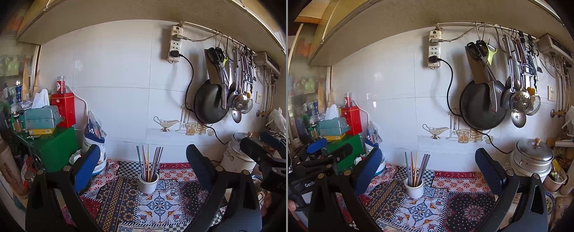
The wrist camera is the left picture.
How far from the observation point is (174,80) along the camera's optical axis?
1.651 ft

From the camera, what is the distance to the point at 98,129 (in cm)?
46.6

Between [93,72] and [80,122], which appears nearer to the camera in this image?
[93,72]

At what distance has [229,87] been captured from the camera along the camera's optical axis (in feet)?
1.44

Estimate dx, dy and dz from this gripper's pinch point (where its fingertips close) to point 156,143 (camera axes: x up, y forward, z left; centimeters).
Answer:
(-11.9, 46.0, -7.3)

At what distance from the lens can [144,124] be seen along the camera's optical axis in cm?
56.7

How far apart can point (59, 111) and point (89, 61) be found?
1.053ft

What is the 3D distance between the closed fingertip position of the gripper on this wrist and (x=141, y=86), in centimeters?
42.6

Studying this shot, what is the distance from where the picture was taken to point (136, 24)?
0.43 m

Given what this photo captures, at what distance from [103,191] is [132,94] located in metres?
0.51

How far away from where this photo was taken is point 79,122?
0.59 m

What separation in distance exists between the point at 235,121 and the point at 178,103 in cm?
35.6

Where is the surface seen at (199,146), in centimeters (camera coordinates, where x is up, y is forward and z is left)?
(-18.8, 58.4, -34.0)

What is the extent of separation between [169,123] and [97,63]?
0.49 metres

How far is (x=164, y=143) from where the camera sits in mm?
590

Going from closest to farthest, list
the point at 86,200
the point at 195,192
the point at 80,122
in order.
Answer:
the point at 86,200 < the point at 195,192 < the point at 80,122

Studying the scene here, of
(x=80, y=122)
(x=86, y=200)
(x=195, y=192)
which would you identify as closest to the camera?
(x=86, y=200)

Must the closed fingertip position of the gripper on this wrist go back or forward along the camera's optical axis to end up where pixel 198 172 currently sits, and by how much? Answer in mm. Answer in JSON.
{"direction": "back", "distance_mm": 52}

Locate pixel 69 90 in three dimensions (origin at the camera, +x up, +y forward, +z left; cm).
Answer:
(14.2, 53.3, 44.0)

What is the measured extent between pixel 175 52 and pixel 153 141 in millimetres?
465

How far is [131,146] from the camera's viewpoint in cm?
60.5

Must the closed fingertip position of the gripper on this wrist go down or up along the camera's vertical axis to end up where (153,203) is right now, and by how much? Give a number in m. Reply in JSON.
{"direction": "down", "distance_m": 0.365}

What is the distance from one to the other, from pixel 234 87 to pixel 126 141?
2.167 feet

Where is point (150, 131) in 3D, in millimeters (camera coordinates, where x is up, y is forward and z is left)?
(-86, 576, -39)

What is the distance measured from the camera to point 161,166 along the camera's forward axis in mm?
611

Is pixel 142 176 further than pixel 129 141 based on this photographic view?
No
